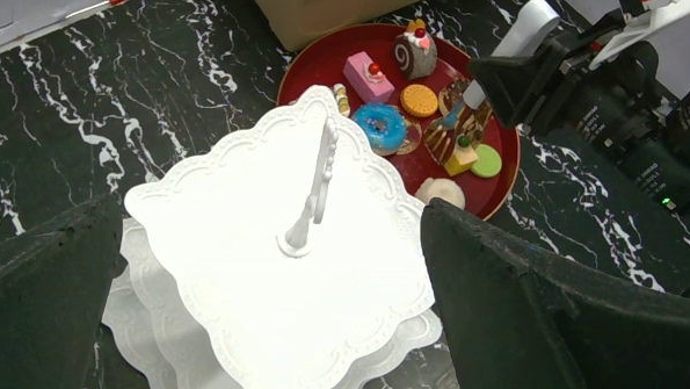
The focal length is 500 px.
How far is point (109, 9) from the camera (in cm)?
67.6
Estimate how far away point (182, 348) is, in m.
0.36
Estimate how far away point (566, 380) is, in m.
0.07
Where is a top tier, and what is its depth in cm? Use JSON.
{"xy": [305, 312], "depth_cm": 26.8}
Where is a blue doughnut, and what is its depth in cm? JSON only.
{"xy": [379, 120], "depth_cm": 60.4}
